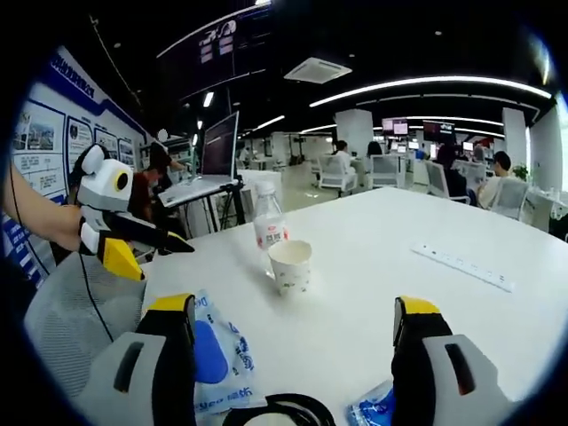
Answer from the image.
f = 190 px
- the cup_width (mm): 56
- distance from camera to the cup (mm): 284
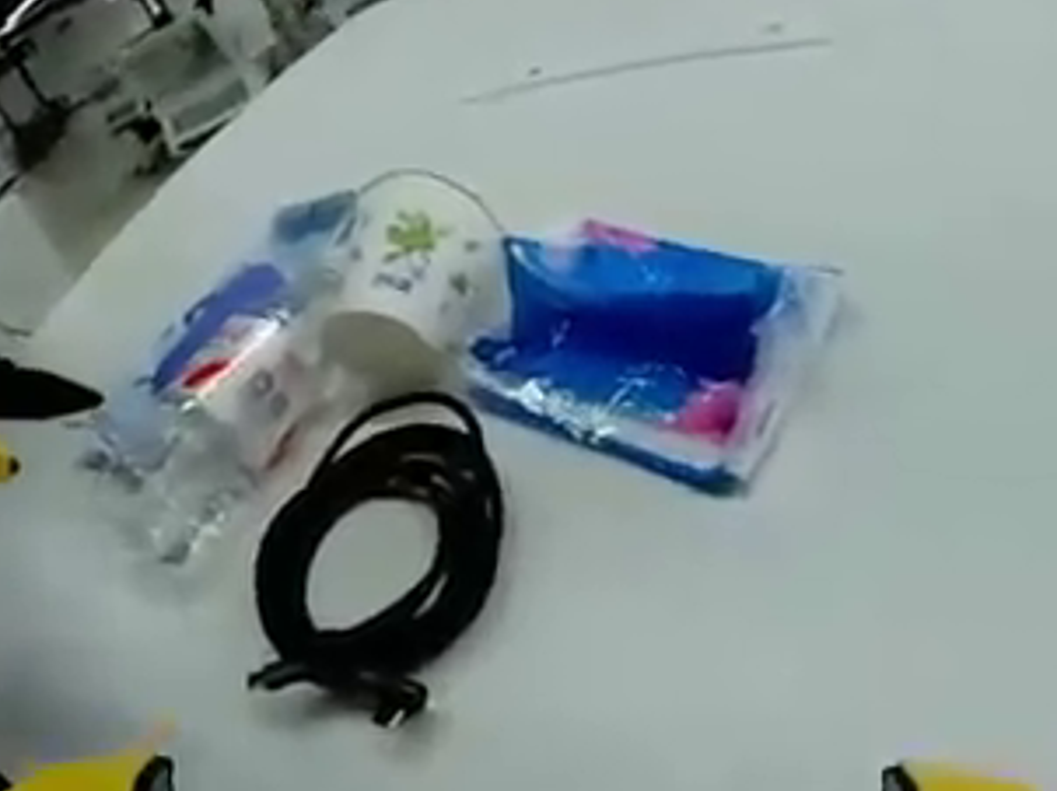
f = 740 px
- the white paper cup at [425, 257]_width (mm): 71
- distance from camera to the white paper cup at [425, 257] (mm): 313
